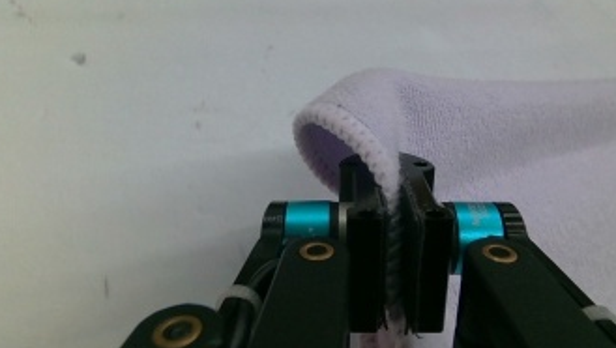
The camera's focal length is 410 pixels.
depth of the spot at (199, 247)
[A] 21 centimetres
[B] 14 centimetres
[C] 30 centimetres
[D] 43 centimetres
[B] 14 centimetres

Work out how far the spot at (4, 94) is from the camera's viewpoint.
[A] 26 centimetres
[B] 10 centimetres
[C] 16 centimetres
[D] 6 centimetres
[C] 16 centimetres

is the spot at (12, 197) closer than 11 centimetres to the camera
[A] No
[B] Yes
[A] No

